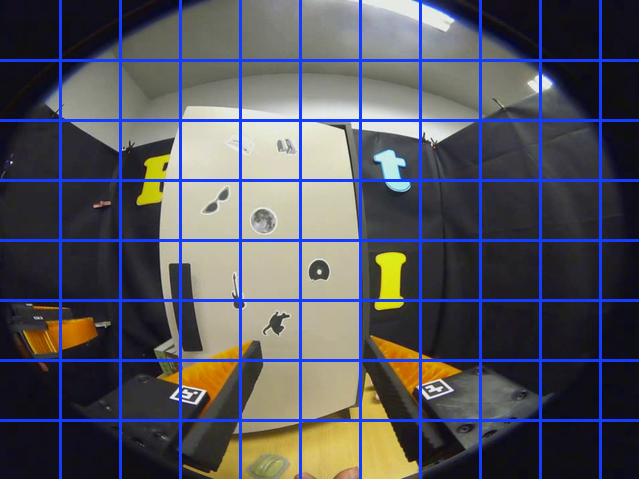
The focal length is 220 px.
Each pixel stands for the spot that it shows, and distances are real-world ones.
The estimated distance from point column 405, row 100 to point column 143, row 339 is 211.6 centimetres.
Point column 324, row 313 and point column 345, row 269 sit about 9.6 centimetres from each other.
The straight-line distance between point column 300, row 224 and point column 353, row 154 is 22.2 centimetres.
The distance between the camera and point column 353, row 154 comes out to 42.6 centimetres.
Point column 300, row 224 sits 35.1 centimetres from the camera.
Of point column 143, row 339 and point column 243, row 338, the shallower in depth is point column 243, row 338.
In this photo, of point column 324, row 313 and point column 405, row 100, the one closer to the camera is point column 324, row 313.
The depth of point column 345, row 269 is 37.9 centimetres.
